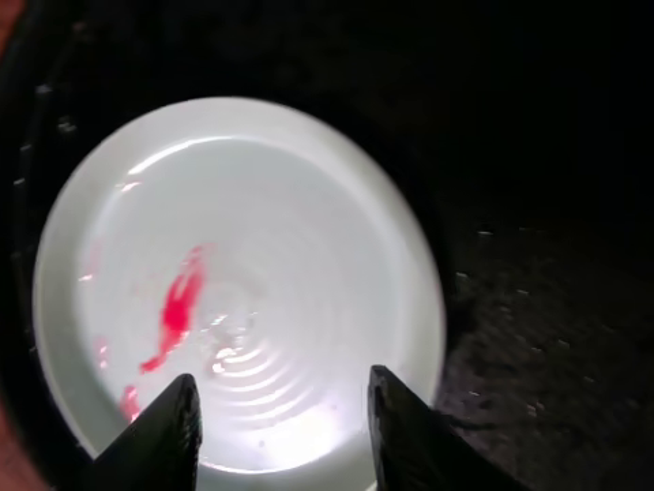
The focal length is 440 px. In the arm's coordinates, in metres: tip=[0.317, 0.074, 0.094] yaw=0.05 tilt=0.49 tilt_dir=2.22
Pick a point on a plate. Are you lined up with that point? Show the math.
Plate: at (237, 268)
Where the gripper would land: (339, 318)
Offset right in the image ≈ -0.047 m
Offset up in the image ≈ 0.020 m
Image right, in the arm's axes = (cos(yaw), sin(yaw)) = (cos(0.05), sin(0.05)) = (0.999, 0.050)
Image up, in the arm's axes = (-sin(yaw), cos(yaw)) = (-0.050, 0.999)
Move = offset right · image right + offset up · image up = -0.047 · (0.999, 0.050) + 0.020 · (-0.050, 0.999) = (-0.048, 0.018) m
New position = tip + move = (0.317, 0.074) + (-0.048, 0.018) = (0.269, 0.092) m
Length of the move = √((-0.048)² + 0.018²) = 0.051 m
Lined up (within 0.02 m)? 0.051 ≥ 0.02, so no
